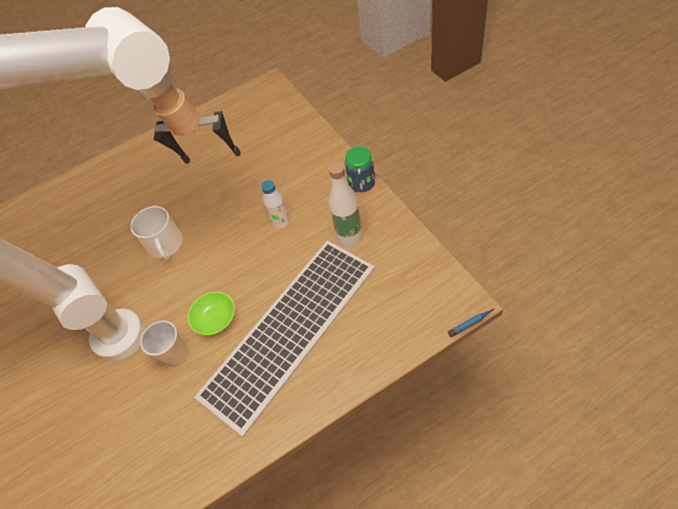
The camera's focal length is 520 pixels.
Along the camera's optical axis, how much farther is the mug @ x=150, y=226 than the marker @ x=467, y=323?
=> Close to 8.9 inches.
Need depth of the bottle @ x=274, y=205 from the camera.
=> That's 45.8 inches.
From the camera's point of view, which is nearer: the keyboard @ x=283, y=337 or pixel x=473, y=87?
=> It's the keyboard @ x=283, y=337.
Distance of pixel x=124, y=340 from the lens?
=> It's about 42.6 inches away.
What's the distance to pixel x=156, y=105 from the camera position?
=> Pixel x=156, y=105 sits about 33.0 inches away.
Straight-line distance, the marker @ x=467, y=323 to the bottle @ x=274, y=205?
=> About 19.1 inches.
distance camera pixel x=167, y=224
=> Pixel x=167, y=224 sits about 46.5 inches away.
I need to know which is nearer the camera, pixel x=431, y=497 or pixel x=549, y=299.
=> Pixel x=431, y=497 is in front.
